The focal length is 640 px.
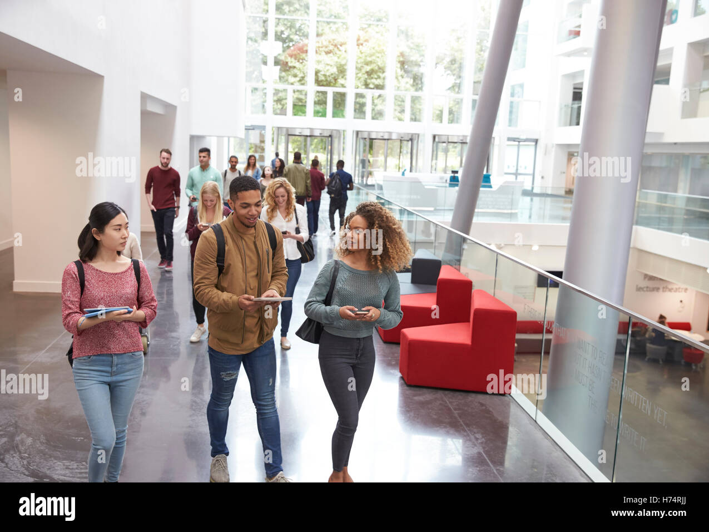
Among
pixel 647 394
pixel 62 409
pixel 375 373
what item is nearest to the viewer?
pixel 647 394

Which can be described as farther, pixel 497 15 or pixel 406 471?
pixel 497 15

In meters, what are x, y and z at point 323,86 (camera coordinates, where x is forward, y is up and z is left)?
(30.18, 8.50, 1.45)

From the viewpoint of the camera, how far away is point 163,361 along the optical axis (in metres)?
6.45

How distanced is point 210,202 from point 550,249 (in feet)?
51.4

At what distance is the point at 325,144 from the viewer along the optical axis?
99.9 feet

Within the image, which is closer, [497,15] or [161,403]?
[161,403]

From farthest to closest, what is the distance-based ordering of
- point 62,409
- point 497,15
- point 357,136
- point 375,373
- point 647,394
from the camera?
point 357,136 > point 497,15 > point 375,373 > point 62,409 > point 647,394

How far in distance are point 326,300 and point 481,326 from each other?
2590 mm

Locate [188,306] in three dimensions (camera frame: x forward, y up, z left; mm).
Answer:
(8712, -552, 2269)

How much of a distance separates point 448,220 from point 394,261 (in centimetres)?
1447

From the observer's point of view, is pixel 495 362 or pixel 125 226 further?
pixel 495 362

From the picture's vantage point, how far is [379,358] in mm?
7079

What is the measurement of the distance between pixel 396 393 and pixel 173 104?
36.1ft

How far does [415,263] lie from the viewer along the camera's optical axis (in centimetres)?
904

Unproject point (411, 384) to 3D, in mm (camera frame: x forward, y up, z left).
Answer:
(6185, -1148, -556)

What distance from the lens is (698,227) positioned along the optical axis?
16.9 m

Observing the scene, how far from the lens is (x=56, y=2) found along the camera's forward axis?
6658 mm

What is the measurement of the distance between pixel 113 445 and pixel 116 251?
104 centimetres

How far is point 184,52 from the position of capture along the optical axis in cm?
1597

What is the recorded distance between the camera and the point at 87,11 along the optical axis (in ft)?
25.7

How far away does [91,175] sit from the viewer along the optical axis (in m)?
8.81

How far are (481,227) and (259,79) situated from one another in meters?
15.1
